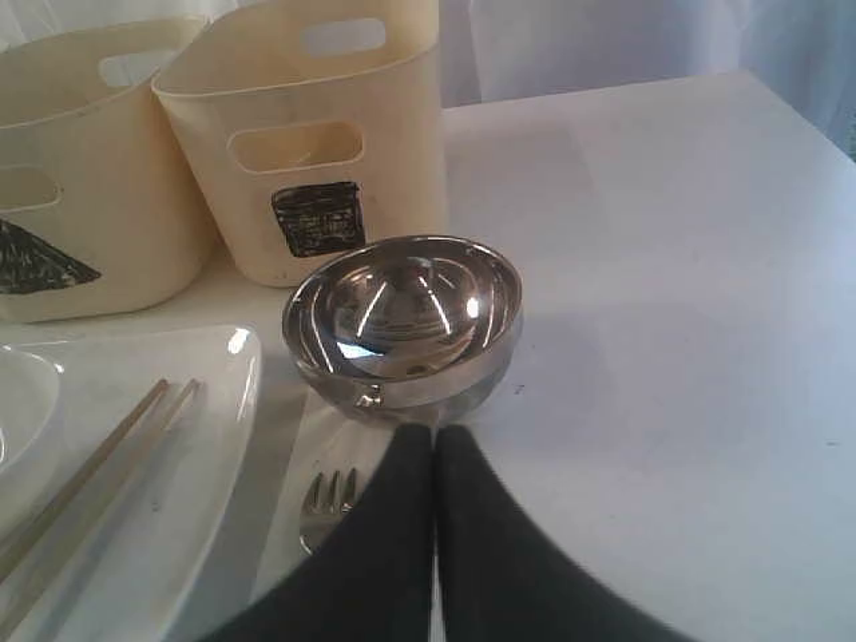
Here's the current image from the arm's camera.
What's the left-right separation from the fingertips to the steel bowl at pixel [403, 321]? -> left 0.012 m
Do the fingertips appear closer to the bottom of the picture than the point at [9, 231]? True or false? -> true
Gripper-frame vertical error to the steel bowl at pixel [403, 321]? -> down 0.071 m
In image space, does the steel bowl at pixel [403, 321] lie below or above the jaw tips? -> above
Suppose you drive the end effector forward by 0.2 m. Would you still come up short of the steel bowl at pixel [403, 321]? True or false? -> true
